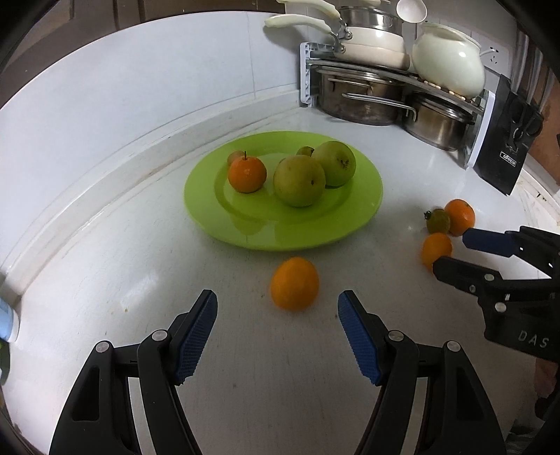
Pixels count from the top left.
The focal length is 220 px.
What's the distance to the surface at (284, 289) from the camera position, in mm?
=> About 132 millimetres
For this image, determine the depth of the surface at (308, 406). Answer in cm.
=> About 10 centimetres
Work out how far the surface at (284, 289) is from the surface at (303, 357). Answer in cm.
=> About 5 centimetres
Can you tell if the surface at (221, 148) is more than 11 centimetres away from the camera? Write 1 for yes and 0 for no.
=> 1
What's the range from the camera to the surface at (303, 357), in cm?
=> About 13 centimetres
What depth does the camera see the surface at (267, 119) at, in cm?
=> About 40 centimetres
